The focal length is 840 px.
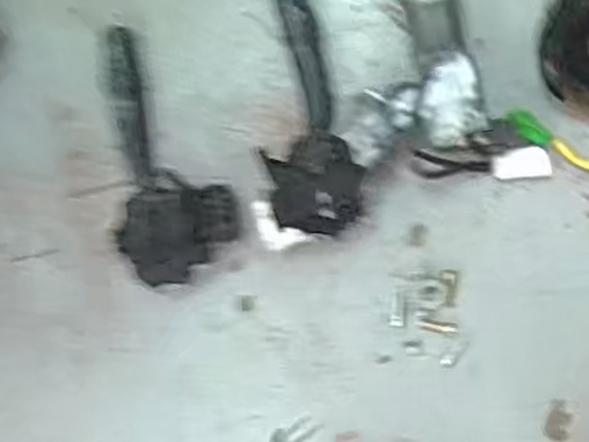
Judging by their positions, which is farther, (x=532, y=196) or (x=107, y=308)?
(x=107, y=308)

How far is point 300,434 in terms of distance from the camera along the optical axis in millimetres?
643

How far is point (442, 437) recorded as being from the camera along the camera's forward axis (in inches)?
24.38

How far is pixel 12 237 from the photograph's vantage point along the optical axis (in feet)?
2.19

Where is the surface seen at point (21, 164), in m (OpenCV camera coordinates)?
(-0.209, -0.044, 0.658)

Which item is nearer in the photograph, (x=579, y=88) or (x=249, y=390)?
(x=579, y=88)

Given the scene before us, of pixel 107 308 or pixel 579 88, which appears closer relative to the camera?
pixel 579 88

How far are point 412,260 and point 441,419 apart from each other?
121 millimetres

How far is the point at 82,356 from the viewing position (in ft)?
2.19

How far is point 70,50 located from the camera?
2.121ft

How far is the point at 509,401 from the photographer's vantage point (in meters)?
0.61

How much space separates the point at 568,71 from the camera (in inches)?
22.47

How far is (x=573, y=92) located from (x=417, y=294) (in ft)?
0.60

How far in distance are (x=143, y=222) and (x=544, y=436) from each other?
1.111 ft

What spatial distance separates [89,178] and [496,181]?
31.0cm

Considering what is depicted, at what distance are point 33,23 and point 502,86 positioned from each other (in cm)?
35.5

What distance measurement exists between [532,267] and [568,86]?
0.437 feet

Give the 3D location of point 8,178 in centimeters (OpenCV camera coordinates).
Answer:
(-21.9, -3.3, 66.0)

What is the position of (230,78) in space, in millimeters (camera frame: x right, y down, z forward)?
(-48, -107, 634)

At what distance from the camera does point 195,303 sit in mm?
644

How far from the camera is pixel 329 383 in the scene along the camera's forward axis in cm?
63.7
